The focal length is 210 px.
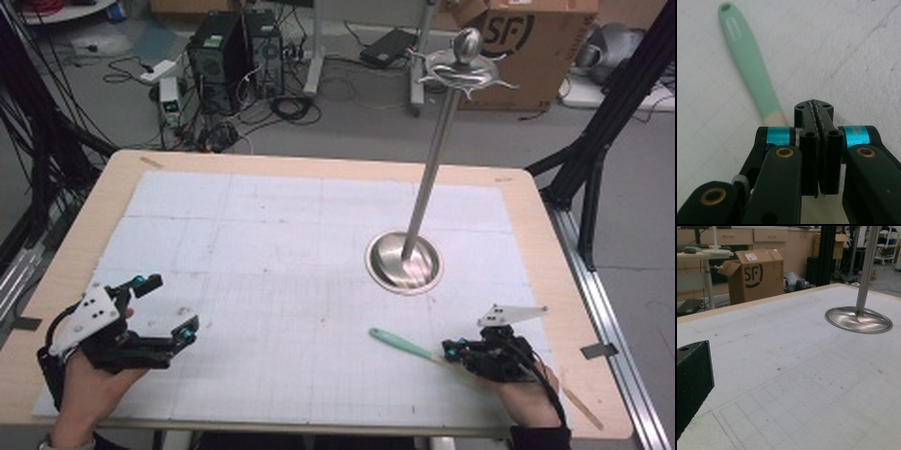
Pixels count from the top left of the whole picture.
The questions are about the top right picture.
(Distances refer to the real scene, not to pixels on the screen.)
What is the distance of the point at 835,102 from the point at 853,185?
0.194ft

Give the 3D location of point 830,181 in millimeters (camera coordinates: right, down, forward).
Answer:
(15, 26, 78)

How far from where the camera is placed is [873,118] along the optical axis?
11.0 cm

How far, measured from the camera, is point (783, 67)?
13.6 centimetres

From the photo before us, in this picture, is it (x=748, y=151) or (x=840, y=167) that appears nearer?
(x=840, y=167)

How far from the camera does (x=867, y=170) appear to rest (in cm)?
6.1

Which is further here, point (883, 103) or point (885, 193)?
point (883, 103)

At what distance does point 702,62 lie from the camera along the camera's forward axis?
0.498 ft

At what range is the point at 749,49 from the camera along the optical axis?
5.67 inches

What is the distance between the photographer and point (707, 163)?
0.120 m

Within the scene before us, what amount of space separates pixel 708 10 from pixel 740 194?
0.163m

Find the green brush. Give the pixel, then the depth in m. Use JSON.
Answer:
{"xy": [751, 62], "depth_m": 0.139}

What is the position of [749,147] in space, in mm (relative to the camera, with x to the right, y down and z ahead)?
(-22, 20, 118)

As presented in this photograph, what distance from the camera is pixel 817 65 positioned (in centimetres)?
13.1

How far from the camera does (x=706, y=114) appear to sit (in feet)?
0.439

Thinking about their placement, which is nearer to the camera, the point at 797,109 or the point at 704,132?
the point at 797,109

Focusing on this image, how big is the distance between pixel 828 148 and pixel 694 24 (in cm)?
15.6

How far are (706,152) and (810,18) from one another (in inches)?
4.42
